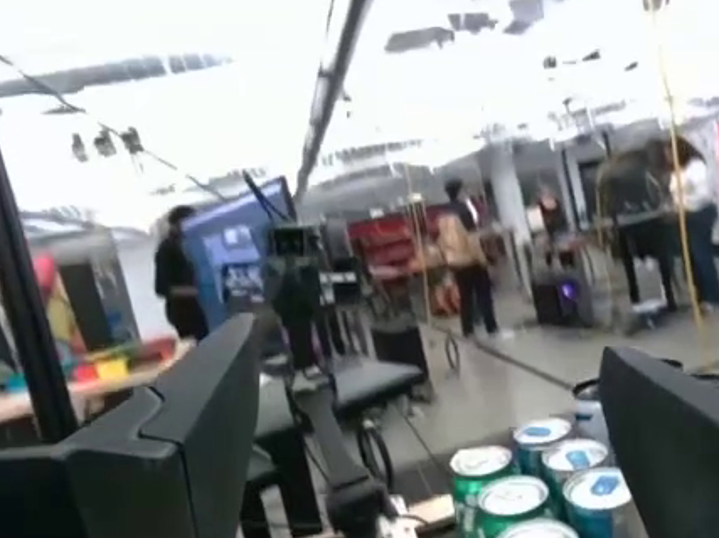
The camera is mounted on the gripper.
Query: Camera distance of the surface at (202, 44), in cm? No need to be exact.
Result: 390
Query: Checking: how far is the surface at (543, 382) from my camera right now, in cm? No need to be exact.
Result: 361
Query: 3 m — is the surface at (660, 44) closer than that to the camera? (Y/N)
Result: N
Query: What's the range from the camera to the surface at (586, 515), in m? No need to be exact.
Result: 0.34
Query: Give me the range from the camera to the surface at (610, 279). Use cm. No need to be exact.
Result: 449
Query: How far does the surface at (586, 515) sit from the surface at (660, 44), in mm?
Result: 4895
